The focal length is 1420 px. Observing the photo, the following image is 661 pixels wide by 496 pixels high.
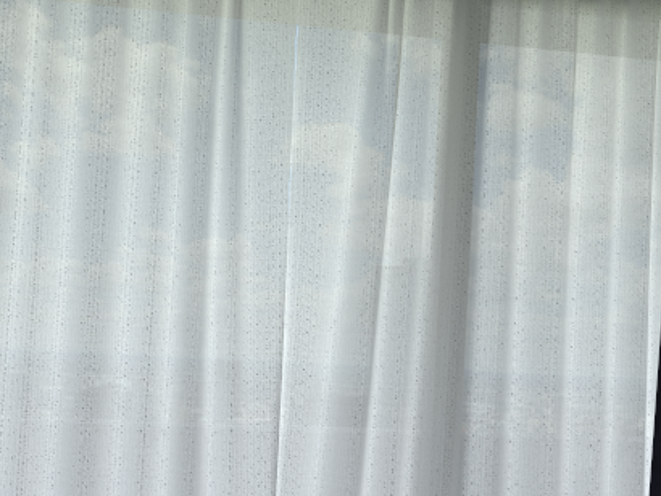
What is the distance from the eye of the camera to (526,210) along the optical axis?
11.7 ft

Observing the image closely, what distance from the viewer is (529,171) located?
140 inches

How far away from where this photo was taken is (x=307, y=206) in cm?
343

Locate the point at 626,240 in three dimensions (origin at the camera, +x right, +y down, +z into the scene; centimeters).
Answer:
(75, -2, 355)

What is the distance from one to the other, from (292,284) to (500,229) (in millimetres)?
530

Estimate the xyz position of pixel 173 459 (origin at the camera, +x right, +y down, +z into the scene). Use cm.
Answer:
(-36, 49, 336)

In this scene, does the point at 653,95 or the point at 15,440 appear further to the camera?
the point at 653,95

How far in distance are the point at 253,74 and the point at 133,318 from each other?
2.12ft

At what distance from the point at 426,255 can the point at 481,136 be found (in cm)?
32

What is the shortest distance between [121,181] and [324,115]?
1.65ft

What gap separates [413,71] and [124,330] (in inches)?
36.8

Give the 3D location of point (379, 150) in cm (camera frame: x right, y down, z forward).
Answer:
(12, -23, 341)

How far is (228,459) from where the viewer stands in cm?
336

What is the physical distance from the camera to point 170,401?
338 centimetres

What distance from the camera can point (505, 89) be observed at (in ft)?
11.5

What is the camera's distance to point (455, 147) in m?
3.48

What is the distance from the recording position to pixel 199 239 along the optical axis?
334 cm

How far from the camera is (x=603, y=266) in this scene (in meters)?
3.52

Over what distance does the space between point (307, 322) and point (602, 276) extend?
748 millimetres
